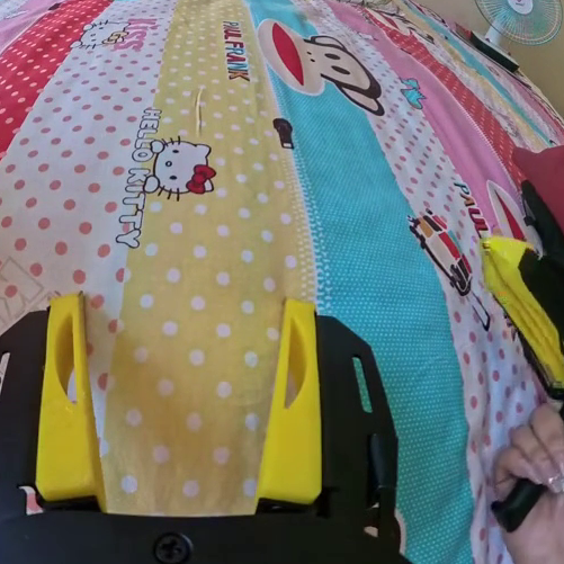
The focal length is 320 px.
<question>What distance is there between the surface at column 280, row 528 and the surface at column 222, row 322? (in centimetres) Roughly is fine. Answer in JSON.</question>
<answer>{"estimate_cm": 11}</answer>
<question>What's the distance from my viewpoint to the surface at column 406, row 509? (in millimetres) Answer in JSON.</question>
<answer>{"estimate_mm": 139}</answer>
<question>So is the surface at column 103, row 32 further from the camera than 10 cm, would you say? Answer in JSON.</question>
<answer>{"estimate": true}</answer>
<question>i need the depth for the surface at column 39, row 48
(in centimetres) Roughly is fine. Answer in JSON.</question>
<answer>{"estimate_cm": 23}</answer>
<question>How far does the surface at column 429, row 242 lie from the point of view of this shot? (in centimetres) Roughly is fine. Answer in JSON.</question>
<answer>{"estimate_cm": 24}</answer>
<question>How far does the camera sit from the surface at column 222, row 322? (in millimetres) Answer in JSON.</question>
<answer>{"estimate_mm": 151}</answer>
